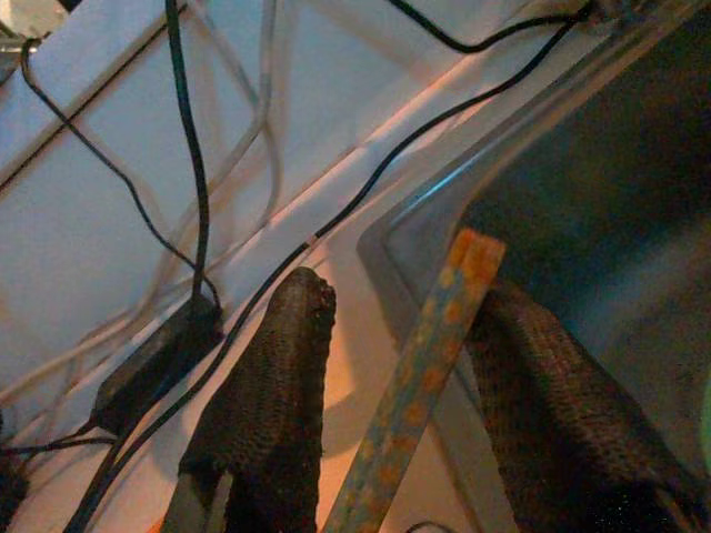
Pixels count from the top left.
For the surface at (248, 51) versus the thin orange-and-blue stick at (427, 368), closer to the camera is the thin orange-and-blue stick at (427, 368).
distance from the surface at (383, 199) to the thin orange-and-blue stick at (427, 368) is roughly 29.9 cm
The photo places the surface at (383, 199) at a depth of 37.4 cm.
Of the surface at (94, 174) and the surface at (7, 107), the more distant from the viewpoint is the surface at (94, 174).
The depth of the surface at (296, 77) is 35.4 cm.
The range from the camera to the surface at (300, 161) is 39.5 cm.
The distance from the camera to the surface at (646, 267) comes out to 34.9 cm.
